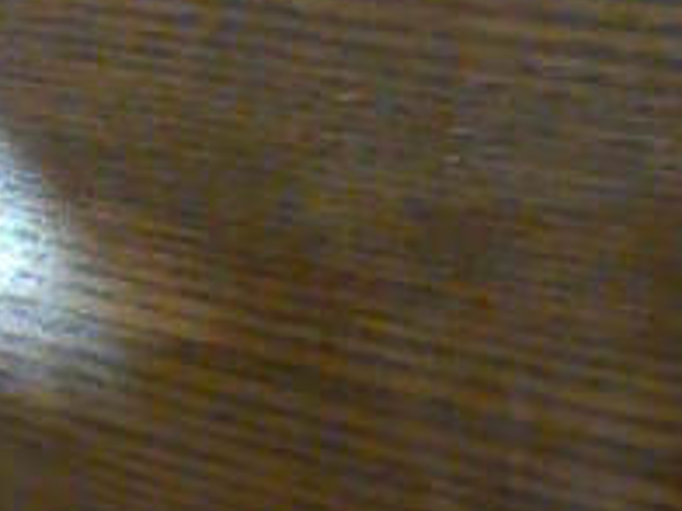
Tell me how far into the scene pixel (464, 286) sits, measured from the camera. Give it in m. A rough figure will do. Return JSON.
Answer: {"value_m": 0.09}
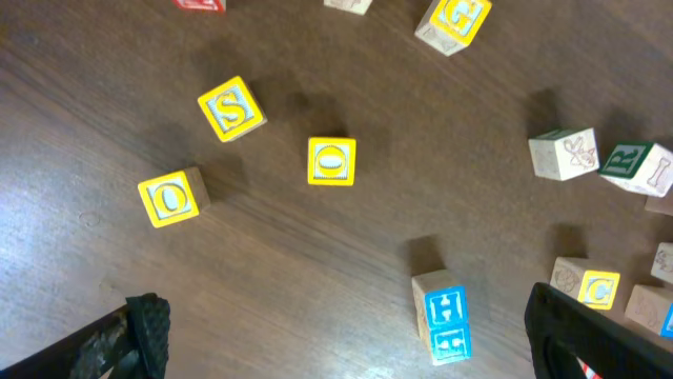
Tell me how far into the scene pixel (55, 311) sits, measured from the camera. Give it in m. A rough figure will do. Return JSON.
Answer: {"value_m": 0.25}
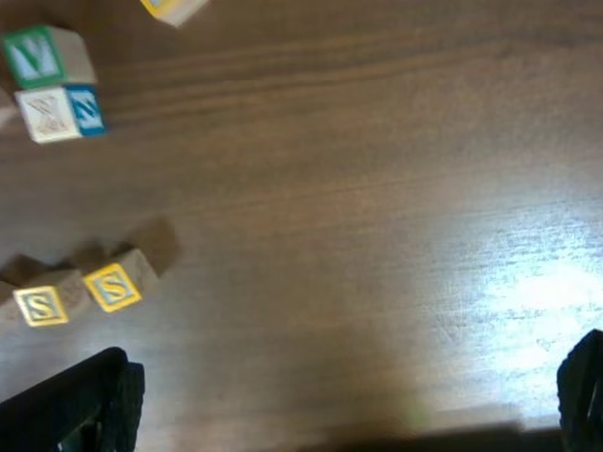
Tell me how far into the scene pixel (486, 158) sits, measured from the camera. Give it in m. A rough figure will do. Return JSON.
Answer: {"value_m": 0.28}
